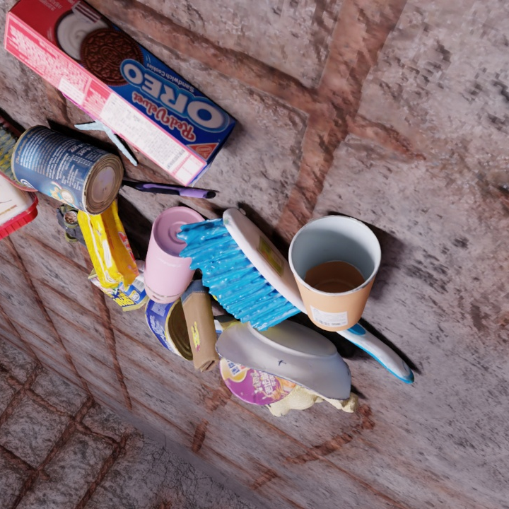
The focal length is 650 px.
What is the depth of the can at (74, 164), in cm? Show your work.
Edge pixels: (14, 147), (118, 191)
Physical size across the view: about 13.2 cm
Apparent size = sqrt((118 - 14)^2 + (191 - 147)^2) = 113 px
Depth = focal length * physical size / apparent size = 650 * 13.2 / 113 = 75.9 cm
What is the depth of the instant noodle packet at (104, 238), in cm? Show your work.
Edge pixels: (103, 211), (126, 286)
Physical size across the view: about 10.3 cm
Apparent size = sqrt((126 - 103)^2 + (286 - 211)^2) = 78 px
Depth = focal length * physical size / apparent size = 650 * 10.3 / 78 = 85.8 cm
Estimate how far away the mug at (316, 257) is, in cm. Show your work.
Edge pixels: (335, 215), (335, 332)
Physical size across the view: about 11.1 cm
Apparent size = 332 - 215 = 117 px
Depth = focal length * physical size / apparent size = 650 * 11.1 / 117 = 61.7 cm
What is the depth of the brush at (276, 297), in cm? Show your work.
Edge pixels: (223, 212), (410, 383)
Physical size across the view: about 28.1 cm
Apparent size = sqrt((410 - 223)^2 + (383 - 212)^2) = 253 px
Depth = focal length * physical size / apparent size = 650 * 28.1 / 253 = 72.2 cm
